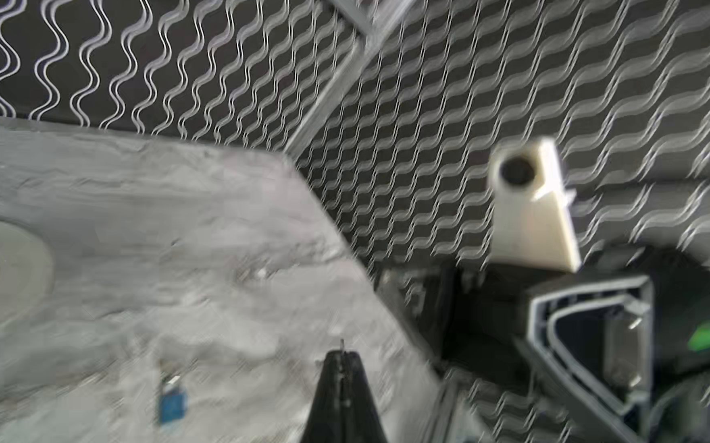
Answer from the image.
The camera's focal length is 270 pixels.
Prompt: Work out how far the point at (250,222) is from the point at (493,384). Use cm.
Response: Best guess: 49.8 cm.

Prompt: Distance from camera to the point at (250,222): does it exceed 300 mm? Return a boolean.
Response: true

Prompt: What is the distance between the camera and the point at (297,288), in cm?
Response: Its depth is about 53.4 cm.

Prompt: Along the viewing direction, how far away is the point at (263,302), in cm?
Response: About 46.1 cm.

